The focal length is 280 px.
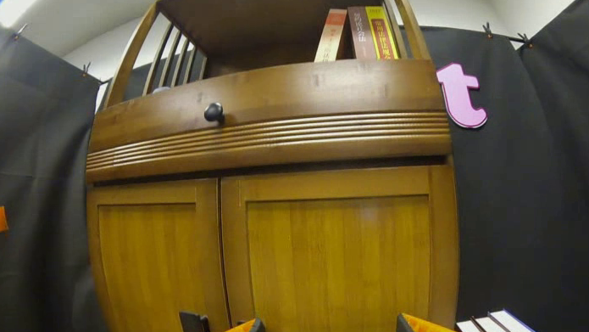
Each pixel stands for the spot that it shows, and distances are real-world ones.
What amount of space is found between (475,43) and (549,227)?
0.837m

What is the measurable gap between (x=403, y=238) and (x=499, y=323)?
361 mm

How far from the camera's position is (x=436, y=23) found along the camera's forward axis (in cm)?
91.8

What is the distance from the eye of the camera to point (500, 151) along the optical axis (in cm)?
68.5

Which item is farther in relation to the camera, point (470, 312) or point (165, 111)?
point (470, 312)

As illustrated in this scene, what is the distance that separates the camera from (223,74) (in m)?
0.848

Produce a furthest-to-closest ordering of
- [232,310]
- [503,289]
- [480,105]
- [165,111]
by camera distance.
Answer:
1. [480,105]
2. [503,289]
3. [165,111]
4. [232,310]

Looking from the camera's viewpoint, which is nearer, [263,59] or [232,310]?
[232,310]

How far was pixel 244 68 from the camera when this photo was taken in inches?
32.72

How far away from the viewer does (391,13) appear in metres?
0.517

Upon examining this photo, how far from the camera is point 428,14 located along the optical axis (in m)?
0.946

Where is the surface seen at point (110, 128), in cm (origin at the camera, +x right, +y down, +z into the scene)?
(-31.9, -8.2, 38.8)

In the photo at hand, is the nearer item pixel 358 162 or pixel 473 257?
pixel 358 162

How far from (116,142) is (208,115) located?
19.2 centimetres

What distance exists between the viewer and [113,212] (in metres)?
0.359

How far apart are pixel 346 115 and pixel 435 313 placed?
28.7cm

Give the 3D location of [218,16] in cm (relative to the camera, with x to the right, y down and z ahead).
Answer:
(-23.2, -50.1, 66.3)

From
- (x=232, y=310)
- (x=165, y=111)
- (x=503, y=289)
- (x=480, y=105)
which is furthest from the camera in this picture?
(x=480, y=105)

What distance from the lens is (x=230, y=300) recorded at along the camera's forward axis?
29.7cm

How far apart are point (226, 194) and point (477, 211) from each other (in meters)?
0.725

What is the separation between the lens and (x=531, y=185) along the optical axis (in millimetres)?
626

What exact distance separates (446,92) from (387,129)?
63.7 cm

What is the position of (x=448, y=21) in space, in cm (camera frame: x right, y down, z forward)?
(66.0, -76.6, 91.3)
